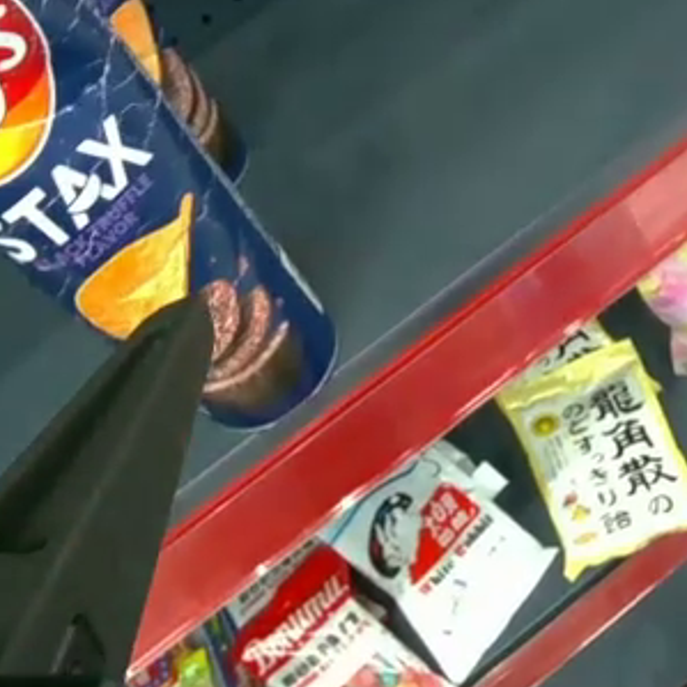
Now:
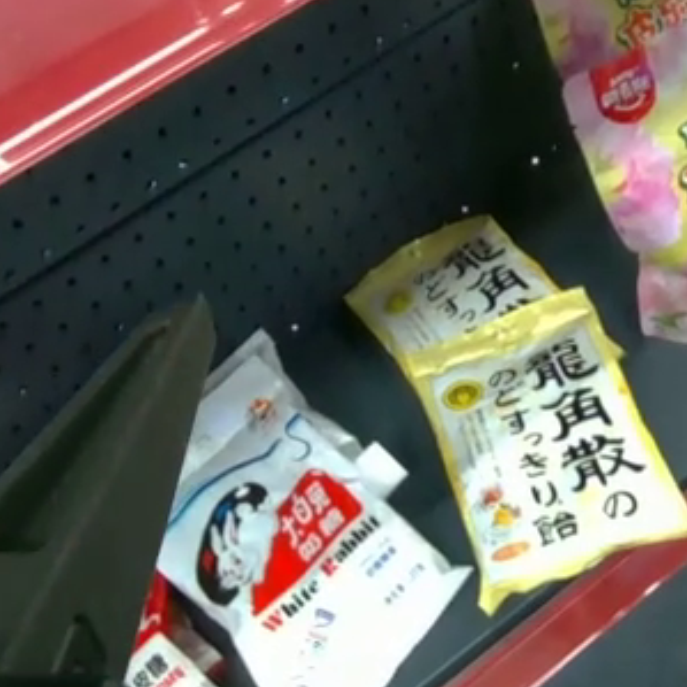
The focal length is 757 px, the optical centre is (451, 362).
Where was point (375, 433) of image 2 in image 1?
[483, 453]
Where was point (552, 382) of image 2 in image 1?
[609, 415]
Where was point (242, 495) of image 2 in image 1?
[395, 501]
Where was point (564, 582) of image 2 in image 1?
[622, 558]
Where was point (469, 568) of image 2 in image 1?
[557, 549]
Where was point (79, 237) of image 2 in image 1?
hidden
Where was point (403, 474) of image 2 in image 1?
[504, 483]
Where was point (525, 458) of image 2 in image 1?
[592, 472]
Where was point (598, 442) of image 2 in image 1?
[644, 460]
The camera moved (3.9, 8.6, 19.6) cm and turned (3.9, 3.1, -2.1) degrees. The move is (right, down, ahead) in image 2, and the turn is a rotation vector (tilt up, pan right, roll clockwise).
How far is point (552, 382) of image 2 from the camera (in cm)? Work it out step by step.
In image 1: (609, 415)
Lens distortion: small
Corrected for the turn = (609, 415) rotated by (-3.9, -3.1, 2.1) degrees = (565, 471)
Parallax in y = 471 − 382 = 89 px
Pixels from centre = 471 − 362 = 109 px
Depth = (focal length × move down − pixels from centre × move ahead) ÷ parallax = (757 × 8.6 − 109 × 19.6) ÷ 89 = (6510.2 − 2136.4) ÷ 89 = 4373.8 ÷ 89 = 49.1 cm
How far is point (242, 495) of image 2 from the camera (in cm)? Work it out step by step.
In image 1: (395, 501)
Lens distortion: small
Corrected for the turn = (395, 501) rotated by (-3.9, -3.1, 2.1) degrees = (346, 553)
Parallax in x = 346 − 242 = 104 px
Pixels from centre = 346 − 451 = -105 px
Depth = (focal length × move right − pixels from centre × move ahead) ÷ parallax = (757 × 3.9 − (-105) × 19.6) ÷ 104 = (2952.3 − (-2058)) ÷ 104 = 5010.3 ÷ 104 = 48.2 cm
